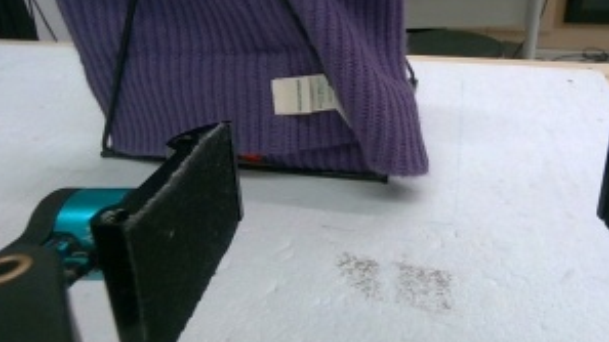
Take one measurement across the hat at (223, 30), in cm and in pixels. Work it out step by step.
Real size ≈ 19.4 cm
Endpoints: (68, 30), (402, 30)
Size in the image = 402 - 68 = 334 px
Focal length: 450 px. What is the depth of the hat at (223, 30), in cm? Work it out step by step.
Distance from the camera = focal length × real size / size in the image = 450 × 19.4 / 334 = 26.1 cm
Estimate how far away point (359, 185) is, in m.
0.258
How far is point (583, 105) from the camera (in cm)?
35.2
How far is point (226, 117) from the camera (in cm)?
25.9
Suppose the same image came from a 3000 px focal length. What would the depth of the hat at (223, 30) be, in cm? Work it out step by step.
Distance from the camera = focal length × real size / size in the image = 3000 × 19.4 / 334 = 174.3 cm
